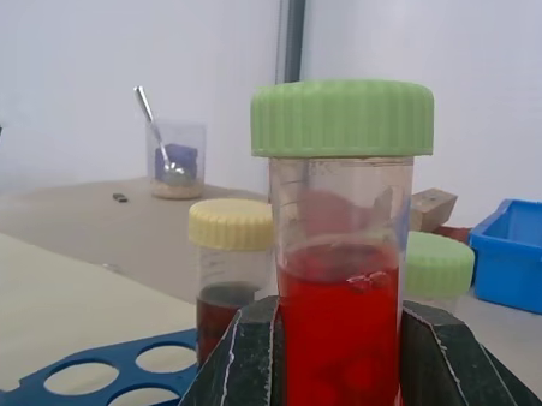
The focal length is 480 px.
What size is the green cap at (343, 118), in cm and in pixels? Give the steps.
Real span: about 3.1 cm
Edge pixels: (251, 118), (433, 118)
Apparent span = 433 - 251 = 182 px
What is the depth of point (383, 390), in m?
0.092
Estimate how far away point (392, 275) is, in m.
0.086
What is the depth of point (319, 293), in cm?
8.6
